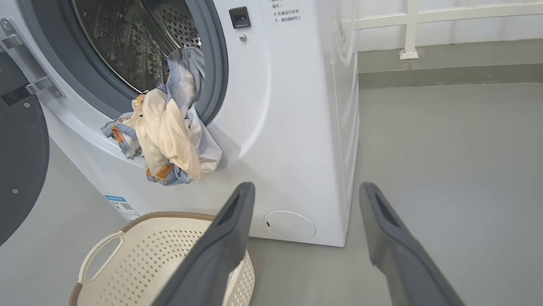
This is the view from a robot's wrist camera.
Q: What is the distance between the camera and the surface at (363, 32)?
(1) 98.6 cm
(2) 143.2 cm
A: 1
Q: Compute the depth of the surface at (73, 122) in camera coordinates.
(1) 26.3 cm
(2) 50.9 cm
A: 2
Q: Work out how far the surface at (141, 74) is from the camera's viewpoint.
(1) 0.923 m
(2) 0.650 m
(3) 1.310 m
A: 2
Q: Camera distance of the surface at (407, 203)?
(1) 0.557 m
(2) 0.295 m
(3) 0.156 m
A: 1
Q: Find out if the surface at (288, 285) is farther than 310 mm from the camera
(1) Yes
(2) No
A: 1
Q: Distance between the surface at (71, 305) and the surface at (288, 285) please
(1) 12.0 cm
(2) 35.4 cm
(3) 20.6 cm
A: 2
